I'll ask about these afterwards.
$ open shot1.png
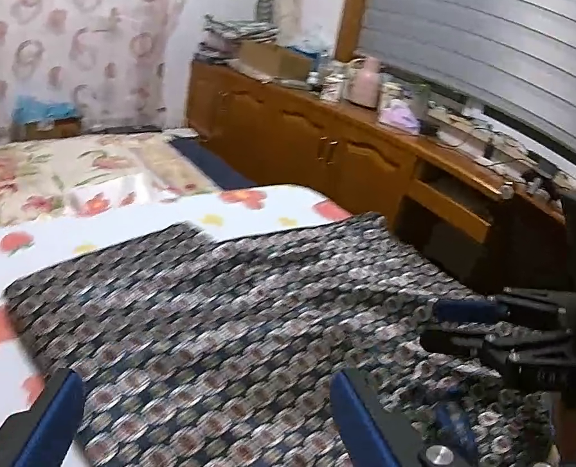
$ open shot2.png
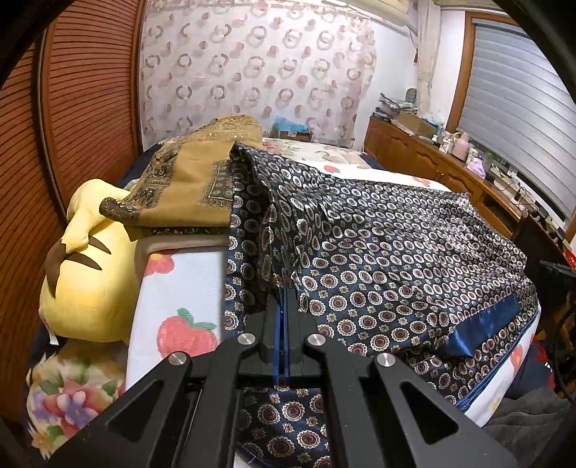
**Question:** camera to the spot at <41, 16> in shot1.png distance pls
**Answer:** 1.37 meters.

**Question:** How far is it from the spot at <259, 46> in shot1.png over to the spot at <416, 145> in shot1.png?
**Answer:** 0.90 meters.

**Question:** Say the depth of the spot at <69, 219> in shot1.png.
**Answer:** 0.34 meters.

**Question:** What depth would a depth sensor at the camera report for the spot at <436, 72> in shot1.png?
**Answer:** 1.58 meters.

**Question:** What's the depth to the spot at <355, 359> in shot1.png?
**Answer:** 0.28 meters.

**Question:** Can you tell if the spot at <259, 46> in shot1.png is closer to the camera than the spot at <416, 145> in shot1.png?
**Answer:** No.

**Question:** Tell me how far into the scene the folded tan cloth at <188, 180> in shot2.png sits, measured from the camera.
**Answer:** 0.23 meters.

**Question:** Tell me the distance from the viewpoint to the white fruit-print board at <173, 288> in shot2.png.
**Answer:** 0.17 meters.

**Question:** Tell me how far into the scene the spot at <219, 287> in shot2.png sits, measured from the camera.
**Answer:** 0.18 meters.

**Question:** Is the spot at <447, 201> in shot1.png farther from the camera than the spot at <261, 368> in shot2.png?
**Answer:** Yes.

